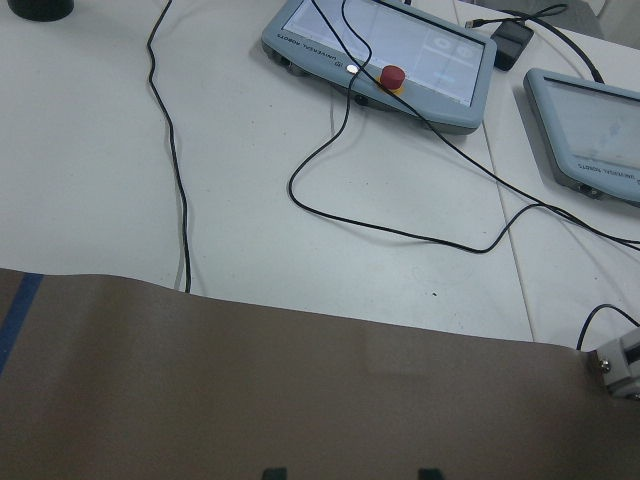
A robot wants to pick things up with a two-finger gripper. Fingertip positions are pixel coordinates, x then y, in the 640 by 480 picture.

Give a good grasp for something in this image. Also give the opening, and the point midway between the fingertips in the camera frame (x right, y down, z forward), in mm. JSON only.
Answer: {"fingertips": [[371, 73], [408, 89]], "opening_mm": 49, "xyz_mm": [85, -196, 567]}

